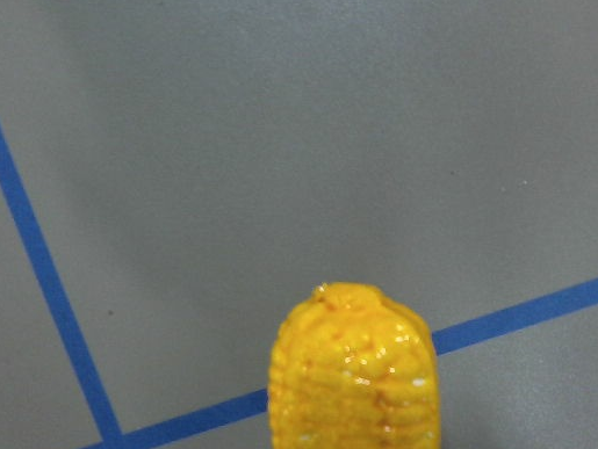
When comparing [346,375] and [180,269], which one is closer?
[346,375]

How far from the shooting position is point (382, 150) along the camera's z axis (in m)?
0.216

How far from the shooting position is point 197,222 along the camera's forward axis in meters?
0.228

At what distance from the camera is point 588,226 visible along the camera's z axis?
0.692ft

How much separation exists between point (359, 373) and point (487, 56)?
140 millimetres

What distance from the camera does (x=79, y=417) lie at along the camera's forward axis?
9.61 inches

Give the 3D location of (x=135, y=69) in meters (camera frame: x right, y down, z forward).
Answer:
(-0.068, -0.065, 0.224)

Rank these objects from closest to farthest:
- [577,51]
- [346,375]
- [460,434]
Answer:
1. [346,375]
2. [577,51]
3. [460,434]

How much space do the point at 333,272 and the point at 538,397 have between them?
0.099 meters

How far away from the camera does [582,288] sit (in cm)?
21.4

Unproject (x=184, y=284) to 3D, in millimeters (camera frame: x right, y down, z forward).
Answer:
(-49, 26, 232)

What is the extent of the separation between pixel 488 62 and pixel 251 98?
0.096 metres

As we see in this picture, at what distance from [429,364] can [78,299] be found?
163mm

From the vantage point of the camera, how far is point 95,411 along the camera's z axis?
0.243 m

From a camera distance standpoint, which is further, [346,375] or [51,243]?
[51,243]

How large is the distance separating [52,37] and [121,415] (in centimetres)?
16.7

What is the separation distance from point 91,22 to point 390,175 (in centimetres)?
14.0

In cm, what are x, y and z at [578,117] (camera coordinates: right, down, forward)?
(11.0, -4.2, 20.7)

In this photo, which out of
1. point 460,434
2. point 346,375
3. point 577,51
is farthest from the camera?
point 460,434

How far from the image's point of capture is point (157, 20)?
8.68 inches

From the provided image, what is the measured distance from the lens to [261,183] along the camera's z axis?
0.733 feet

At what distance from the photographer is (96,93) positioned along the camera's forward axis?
227 millimetres
